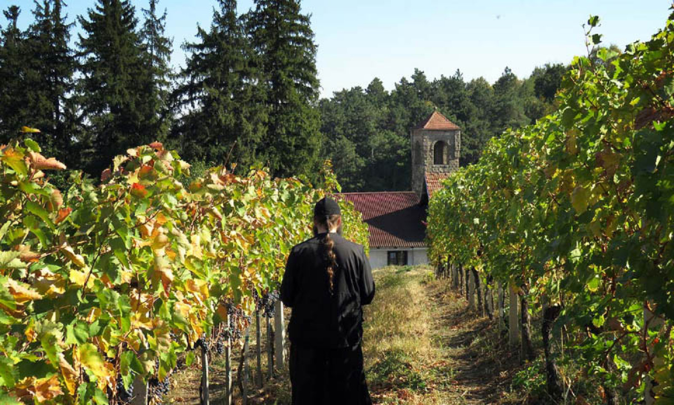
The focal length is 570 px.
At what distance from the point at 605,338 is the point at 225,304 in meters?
3.19

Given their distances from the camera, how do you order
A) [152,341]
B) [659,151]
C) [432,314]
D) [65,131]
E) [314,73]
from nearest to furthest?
[659,151]
[152,341]
[432,314]
[65,131]
[314,73]

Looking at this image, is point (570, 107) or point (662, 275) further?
point (570, 107)

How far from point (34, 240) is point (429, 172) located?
31960 millimetres

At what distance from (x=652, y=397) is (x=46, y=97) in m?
31.0

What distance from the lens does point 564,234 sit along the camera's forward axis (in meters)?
2.90

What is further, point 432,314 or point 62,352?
point 432,314

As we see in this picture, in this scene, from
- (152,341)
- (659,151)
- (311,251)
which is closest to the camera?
(659,151)

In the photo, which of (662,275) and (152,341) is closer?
(662,275)

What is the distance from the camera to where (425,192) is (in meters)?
33.2

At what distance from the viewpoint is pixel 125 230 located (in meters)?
2.20

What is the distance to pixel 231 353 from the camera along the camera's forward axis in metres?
10.3

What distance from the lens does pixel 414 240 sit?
3212cm

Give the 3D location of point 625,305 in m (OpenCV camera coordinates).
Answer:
(1.41, 0.50, 2.78)

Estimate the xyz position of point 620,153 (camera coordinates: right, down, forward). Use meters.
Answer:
(1.33, -0.23, 2.67)

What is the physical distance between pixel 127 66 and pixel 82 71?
7.81ft

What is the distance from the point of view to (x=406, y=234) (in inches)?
1287

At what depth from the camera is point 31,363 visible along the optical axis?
5.82 ft

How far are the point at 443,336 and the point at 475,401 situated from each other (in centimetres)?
395

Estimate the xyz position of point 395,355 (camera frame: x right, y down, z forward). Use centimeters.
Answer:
(81, 214, 798)

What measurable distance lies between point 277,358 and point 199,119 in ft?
76.8

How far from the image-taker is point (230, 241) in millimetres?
4391

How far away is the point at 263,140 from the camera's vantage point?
32562 mm
